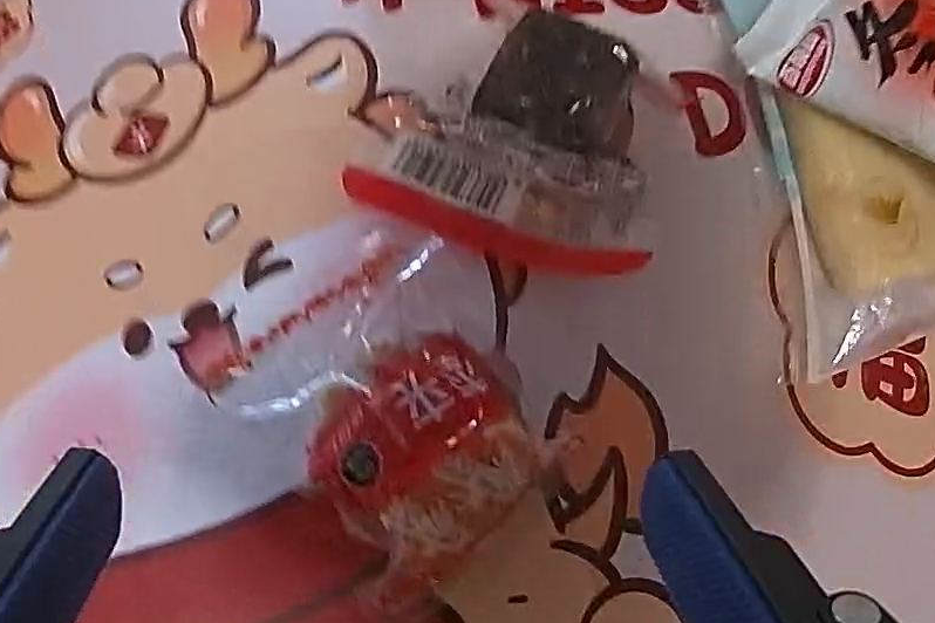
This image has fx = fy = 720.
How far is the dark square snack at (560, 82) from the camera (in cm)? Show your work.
Real size: about 4.0 cm
Endpoints: (497, 53), (626, 113)
Apparent size = sqrt((626 - 497)^2 + (113 - 53)^2) = 142 px
Depth = focal length * real size / apparent size = 720 * 4.0 / 142 = 20.3 cm
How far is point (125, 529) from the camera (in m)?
0.17
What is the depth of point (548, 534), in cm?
16.7
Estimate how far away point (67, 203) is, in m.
0.21
